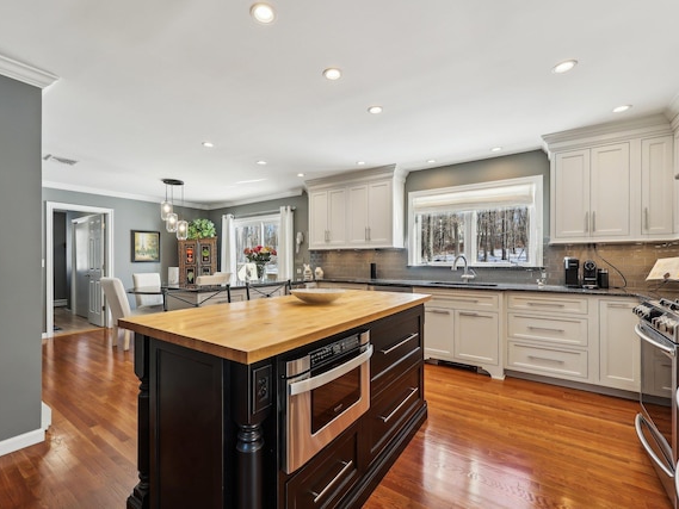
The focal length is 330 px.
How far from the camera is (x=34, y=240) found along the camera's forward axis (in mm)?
2164

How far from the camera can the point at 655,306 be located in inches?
87.5

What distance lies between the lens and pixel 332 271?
220 inches

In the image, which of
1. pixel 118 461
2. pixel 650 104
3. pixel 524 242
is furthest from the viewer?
pixel 524 242

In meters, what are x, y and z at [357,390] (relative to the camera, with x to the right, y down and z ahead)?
(0.08, 0.65, 1.61)

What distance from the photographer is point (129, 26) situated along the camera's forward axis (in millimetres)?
1742

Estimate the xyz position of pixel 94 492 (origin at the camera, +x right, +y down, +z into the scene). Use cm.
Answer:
(-127, 124, 169)

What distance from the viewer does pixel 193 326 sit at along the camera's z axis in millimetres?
1420

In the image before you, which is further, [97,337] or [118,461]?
[97,337]

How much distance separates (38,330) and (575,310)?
14.1 ft

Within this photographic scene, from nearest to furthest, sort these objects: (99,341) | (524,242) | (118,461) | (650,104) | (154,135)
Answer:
(118,461), (650,104), (154,135), (524,242), (99,341)

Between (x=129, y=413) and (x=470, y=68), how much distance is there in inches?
139

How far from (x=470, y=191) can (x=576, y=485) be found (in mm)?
3231

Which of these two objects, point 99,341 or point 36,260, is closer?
point 36,260

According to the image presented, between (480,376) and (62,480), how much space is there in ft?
11.3

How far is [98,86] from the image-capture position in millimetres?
2343

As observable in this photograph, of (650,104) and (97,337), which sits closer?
(650,104)

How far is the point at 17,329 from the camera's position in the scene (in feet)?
6.84

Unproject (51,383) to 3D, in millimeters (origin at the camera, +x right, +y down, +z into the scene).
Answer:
(-2810, 1258, 3155)

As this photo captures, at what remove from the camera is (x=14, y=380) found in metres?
2.07

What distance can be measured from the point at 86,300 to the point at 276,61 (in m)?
6.69

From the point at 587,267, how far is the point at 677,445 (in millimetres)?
2072

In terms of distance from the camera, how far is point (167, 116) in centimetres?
286
